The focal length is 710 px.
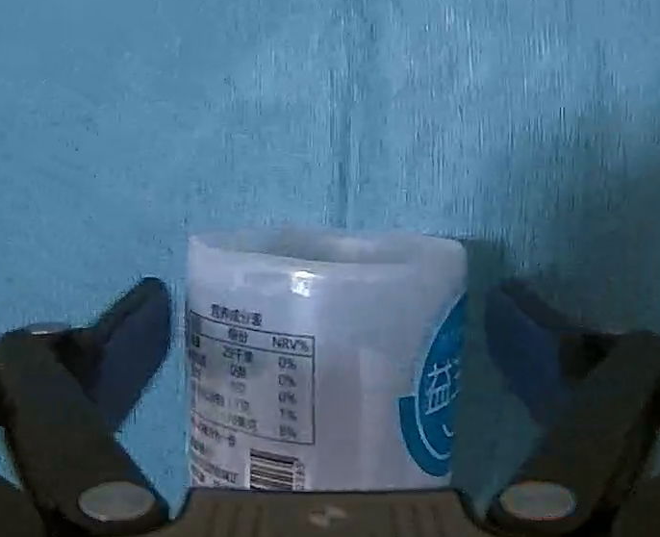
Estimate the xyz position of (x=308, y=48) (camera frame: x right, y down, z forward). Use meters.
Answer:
(-0.006, -0.057, 0.182)

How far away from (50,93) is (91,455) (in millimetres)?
169

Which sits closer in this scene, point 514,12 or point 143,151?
point 514,12

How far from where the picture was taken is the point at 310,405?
0.426 feet

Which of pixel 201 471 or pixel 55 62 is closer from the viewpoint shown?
pixel 201 471

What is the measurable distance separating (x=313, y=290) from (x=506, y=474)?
0.092 m

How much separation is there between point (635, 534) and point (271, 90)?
0.509 ft

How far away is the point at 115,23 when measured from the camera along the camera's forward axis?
198 mm

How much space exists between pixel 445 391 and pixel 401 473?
1.9cm

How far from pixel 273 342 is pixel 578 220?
84 mm

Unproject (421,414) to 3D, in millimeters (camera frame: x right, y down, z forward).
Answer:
(17, 28, 134)

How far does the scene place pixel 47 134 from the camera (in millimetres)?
211

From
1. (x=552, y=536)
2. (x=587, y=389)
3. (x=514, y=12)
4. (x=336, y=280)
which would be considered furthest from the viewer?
(x=514, y=12)

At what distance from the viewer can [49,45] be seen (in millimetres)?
206

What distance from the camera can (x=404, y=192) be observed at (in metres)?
0.181

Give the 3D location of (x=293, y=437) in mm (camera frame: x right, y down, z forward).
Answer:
(-7, 32, 132)

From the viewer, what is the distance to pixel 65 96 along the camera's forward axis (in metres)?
0.207

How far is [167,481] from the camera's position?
0.700 feet

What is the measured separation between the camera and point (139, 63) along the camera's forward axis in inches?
7.76

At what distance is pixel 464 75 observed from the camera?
17.1 cm

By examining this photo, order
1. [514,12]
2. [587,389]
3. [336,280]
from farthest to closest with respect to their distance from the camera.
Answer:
[514,12] → [336,280] → [587,389]

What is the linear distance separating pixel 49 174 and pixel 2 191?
0.072 ft

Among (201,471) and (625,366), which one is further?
(201,471)
